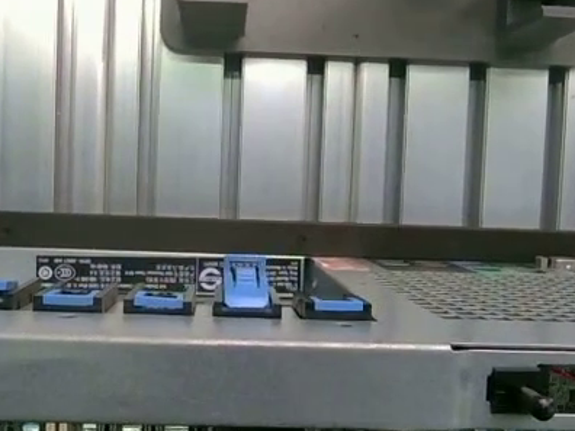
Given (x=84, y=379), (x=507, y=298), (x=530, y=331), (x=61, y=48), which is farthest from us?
(x=61, y=48)

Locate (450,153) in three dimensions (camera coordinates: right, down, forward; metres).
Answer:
(0.079, -0.030, 0.286)

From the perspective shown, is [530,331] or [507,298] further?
[507,298]

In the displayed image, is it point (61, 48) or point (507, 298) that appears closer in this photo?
point (507, 298)

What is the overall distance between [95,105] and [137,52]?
0.03 m

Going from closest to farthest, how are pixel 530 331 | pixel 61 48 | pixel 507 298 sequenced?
pixel 530 331, pixel 507 298, pixel 61 48

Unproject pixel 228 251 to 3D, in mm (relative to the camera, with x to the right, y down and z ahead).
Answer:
(-27, 17, 260)

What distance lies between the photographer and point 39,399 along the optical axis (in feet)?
0.33

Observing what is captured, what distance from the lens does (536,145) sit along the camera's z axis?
29.2 centimetres

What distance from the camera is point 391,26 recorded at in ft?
0.90

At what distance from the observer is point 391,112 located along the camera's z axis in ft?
0.93

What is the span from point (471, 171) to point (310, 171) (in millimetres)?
80

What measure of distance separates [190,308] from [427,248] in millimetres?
168

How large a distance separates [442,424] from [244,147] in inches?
7.24

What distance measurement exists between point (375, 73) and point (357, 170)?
4.7 cm

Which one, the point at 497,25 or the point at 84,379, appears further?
the point at 497,25

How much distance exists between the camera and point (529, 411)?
0.347ft

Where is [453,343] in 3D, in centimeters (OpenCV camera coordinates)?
(3.2, 2.5, 11.3)

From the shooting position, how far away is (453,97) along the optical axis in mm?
285

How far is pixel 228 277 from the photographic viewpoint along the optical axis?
0.14 metres

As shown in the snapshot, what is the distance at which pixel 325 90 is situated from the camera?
277mm

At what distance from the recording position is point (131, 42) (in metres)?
0.26

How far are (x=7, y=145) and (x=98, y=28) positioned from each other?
7.0 centimetres
